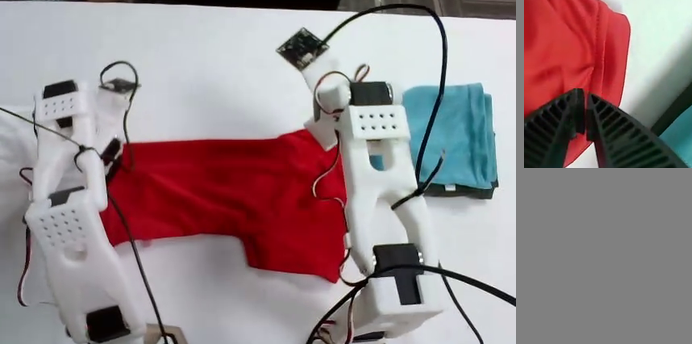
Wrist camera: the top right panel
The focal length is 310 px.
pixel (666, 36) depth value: 21.2 centimeters
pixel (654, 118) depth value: 22.6 centimeters
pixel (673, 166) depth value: 9.2 centimeters
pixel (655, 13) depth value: 20.6 centimeters
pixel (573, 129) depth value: 12.5 centimeters
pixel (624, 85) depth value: 21.4 centimeters
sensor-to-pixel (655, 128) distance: 22.4 centimeters
